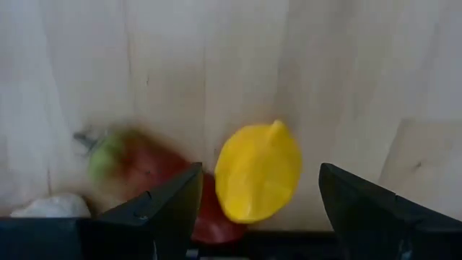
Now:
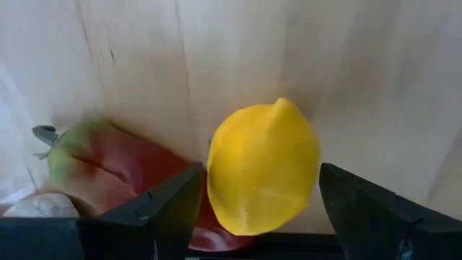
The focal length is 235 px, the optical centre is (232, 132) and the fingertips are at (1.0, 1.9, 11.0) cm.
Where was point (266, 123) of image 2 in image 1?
[266, 139]
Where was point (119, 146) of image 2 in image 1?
[148, 152]
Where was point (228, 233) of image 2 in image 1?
[228, 223]
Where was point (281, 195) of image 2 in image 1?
[277, 187]
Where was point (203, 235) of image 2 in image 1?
[205, 226]
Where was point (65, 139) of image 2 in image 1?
[105, 145]
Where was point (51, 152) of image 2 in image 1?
[94, 152]
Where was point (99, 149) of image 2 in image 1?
[133, 153]
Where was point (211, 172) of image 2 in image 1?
[220, 174]
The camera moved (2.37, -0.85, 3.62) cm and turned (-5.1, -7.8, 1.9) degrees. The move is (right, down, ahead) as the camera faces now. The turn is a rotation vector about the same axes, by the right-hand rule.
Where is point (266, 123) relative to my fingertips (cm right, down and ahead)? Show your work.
Match in image 1: (266, 139)
Lens distortion: small
With the camera's turn undone = (266, 139) rotated by (5.1, 7.8, -1.9) degrees = (299, 116)
Parallax in x = 299 − 266 = 33 px
Pixels from centre = 299 − 232 = 67 px
Depth = (focal length × move right − pixels from centre × move ahead) ÷ parallax = (235 × 2.37 − 67 × 3.62) ÷ 33 = (556.95 − 242.54) ÷ 33 = 314.41 ÷ 33 = 9.5 cm
Right of the camera = (x − centre x) × depth ÷ focal length = (266 − 232) × 9.5 ÷ 235 = 1.4 cm
Down from the camera = (y − centre y) × depth ÷ focal length = (123 − 132) × 9.5 ÷ 235 = -0.4 cm
Offset = (right, down, depth) − fingertips = (1.4, -0.4, 9.5) − (1.0, 1.9, 11.0) = (0.4, -2.3, -1.5) cm
Between the fingers? no
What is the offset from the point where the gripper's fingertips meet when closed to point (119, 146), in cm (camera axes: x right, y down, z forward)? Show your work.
Match in image 1: (148, 152)
Lens distortion: small
With the camera's turn undone = (148, 152) rotated by (5.1, 7.8, -1.9) degrees = (183, 133)
Parallax in x = 183 − 119 = 64 px
Pixels from centre = 183 − 232 = -49 px
Depth = (focal length × move right − pixels from centre × move ahead) ÷ parallax = (235 × 2.37 − (-49) × 3.62) ÷ 64 = (556.95 − (-177.38)) ÷ 64 = 734.33 ÷ 64 = 11.5 cm
Right of the camera = (x − centre x) × depth ÷ focal length = (119 − 232) × 11.5 ÷ 235 = -5.5 cm
Down from the camera = (y − centre y) × depth ÷ focal length = (146 − 132) × 11.5 ÷ 235 = 0.7 cm
Offset = (right, down, depth) − fingertips = (-5.5, 0.7, 11.5) − (1.0, 1.9, 11.0) = (-6.5, -1.2, 0.5) cm
Between the fingers? no
